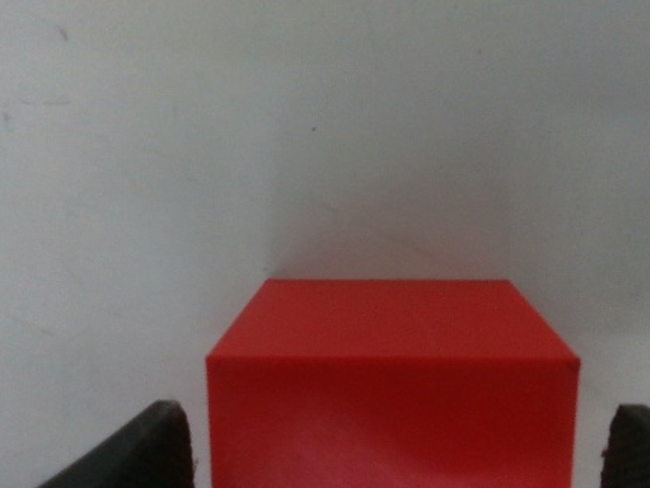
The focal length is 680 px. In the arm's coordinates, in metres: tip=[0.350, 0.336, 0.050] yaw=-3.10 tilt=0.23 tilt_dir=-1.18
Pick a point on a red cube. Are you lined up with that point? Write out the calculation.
Red cube: at (393, 416)
Going straight down, the gripper lands at: (396, 452)
Error right in the image: about 0.000 m
Error up in the image: about 0.014 m
Image right, in the arm's axes = (cos(yaw), sin(yaw)) = (cos(-3.10), sin(-3.10)) = (-0.999, -0.042)
Image up, in the arm's axes = (-sin(yaw), cos(yaw)) = (0.042, -0.999)
Move = error right * image right + error up * image up = 0.000 * (-0.999, -0.042) + 0.014 * (0.042, -0.999) = (0.001, -0.014) m
Target = tip + move = (0.350, 0.336) + (0.001, -0.014) = (0.351, 0.322) m
Length of the move = sqrt(0.001^2 + (-0.014)^2) = 0.014 m
Lined up (within 0.02 m)? 0.014 < 0.02, so yes
